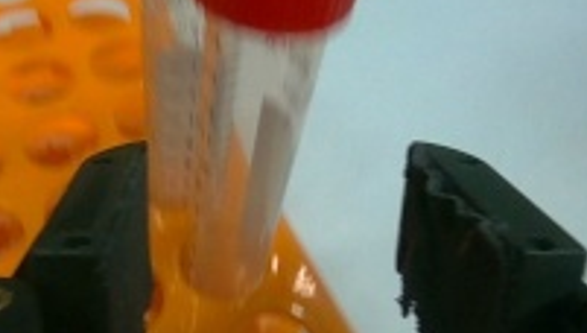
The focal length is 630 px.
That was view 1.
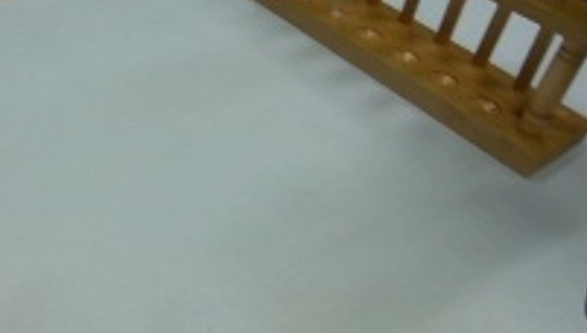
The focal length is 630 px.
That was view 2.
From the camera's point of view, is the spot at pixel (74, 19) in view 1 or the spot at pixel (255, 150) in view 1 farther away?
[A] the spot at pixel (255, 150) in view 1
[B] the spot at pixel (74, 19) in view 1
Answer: B
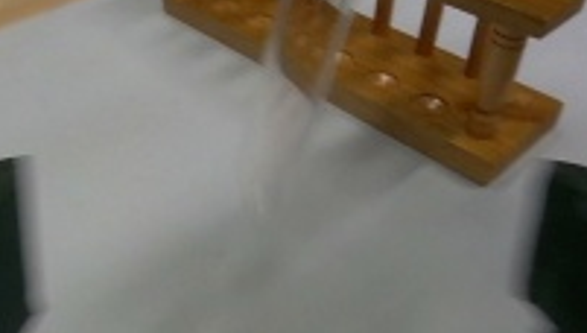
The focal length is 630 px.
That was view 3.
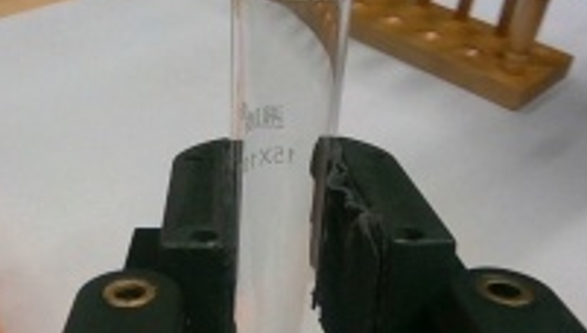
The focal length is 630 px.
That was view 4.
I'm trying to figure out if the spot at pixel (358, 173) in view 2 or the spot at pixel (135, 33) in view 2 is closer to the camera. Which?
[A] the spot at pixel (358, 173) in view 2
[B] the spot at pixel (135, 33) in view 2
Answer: A
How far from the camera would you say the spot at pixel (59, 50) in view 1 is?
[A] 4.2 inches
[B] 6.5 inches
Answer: B
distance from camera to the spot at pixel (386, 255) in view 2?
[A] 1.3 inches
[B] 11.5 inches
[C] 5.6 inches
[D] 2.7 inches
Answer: B
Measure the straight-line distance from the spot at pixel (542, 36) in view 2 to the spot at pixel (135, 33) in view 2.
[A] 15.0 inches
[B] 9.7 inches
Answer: B
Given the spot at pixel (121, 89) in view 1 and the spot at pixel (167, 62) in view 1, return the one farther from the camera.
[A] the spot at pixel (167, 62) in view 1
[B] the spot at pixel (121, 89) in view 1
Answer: B
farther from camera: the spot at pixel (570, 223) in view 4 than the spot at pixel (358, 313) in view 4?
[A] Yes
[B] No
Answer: A
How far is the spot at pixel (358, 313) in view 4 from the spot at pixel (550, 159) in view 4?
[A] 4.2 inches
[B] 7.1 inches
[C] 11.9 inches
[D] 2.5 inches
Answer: C
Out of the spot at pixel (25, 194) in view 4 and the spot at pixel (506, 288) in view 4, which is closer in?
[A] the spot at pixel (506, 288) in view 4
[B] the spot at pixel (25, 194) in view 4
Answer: A
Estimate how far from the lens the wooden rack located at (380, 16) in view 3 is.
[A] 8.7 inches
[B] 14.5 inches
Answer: B
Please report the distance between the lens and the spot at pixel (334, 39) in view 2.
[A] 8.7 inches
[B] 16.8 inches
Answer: B
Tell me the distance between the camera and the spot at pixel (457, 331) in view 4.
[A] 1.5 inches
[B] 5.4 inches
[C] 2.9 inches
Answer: C
